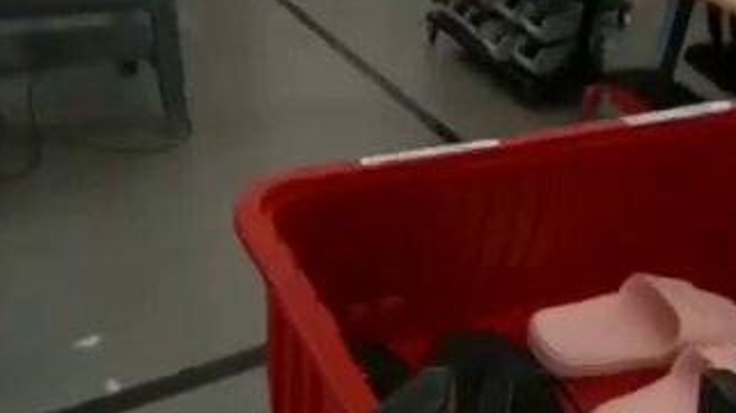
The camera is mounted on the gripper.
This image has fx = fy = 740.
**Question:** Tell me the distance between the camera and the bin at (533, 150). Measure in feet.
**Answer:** ~2.0 ft.

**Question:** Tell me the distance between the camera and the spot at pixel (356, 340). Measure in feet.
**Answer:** ~2.2 ft.

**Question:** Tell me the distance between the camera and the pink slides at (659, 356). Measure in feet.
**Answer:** ~2.2 ft.

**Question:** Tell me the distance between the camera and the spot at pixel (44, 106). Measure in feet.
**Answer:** ~9.5 ft.

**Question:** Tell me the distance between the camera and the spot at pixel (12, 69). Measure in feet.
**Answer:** ~8.7 ft.

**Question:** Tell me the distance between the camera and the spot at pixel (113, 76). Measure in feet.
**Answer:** ~10.3 ft.

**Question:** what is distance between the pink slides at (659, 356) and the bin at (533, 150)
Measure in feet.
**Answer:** ~0.8 ft.

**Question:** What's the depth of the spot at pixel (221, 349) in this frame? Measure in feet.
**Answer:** ~6.3 ft.

